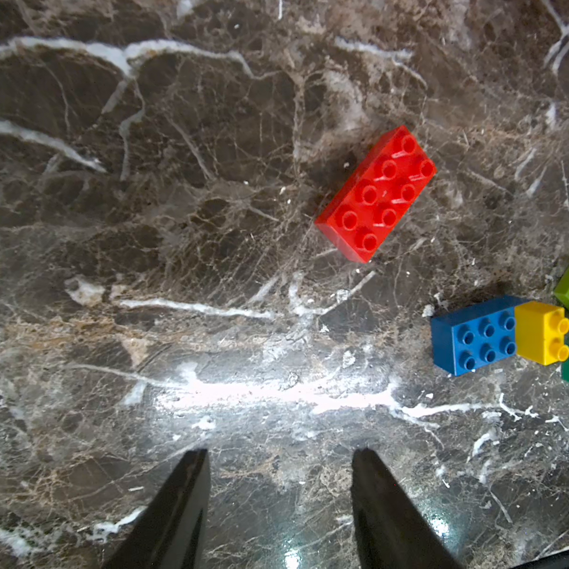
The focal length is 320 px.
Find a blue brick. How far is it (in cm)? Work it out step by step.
Pixel: (474, 334)
Endpoints: (433, 350), (515, 324)
Span in the image = sqrt((515 - 433)**2 + (350 - 324)**2) = 86 px
True span ~ 5.3 cm
Depth = focal length * true span / span in the image = 320 * 5.3 / 86 = 19.7 cm
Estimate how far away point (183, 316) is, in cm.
17.0
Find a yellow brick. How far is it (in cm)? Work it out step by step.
Pixel: (544, 325)
Endpoints: (542, 303), (542, 364)
Span in the image = 364 - 303 = 61 px
True span ~ 3.5 cm
Depth = focal length * true span / span in the image = 320 * 3.5 / 61 = 18.4 cm
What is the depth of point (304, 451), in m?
0.203
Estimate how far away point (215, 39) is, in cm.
15.4
